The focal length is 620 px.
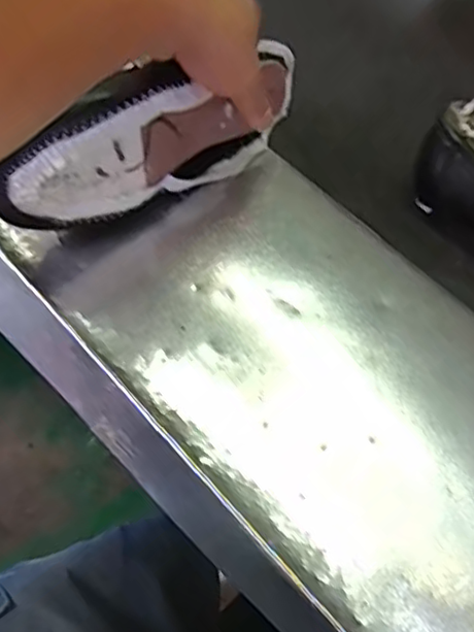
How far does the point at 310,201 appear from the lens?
0.483 metres

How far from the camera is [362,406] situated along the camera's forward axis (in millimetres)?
377

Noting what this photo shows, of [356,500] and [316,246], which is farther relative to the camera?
[316,246]

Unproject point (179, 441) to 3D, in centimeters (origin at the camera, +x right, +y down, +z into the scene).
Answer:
(-3.3, 7.3, 35.4)

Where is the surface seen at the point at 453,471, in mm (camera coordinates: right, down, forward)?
(128, 92, 350)

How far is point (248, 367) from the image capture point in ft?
1.296

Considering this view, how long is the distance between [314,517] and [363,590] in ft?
0.157

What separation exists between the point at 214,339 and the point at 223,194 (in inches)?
5.58

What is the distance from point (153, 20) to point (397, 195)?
290mm

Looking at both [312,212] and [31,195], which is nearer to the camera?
[31,195]

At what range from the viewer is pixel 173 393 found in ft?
1.262

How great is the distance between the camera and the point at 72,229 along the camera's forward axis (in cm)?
45.4

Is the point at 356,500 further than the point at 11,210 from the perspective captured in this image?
No

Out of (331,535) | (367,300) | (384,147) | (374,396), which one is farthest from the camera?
(384,147)

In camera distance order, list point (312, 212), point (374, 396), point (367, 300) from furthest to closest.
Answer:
point (312, 212) > point (367, 300) > point (374, 396)

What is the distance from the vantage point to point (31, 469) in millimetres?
1065

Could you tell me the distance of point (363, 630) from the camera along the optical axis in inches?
11.56

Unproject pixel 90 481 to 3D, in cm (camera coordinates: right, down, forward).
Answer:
(-25.2, 28.7, 106.0)

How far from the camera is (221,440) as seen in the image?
0.362 metres

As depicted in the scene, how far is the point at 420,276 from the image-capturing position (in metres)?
0.444

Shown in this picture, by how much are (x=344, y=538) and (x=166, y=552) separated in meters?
0.281

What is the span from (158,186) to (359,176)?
21.7 centimetres

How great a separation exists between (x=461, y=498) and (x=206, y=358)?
0.178 metres
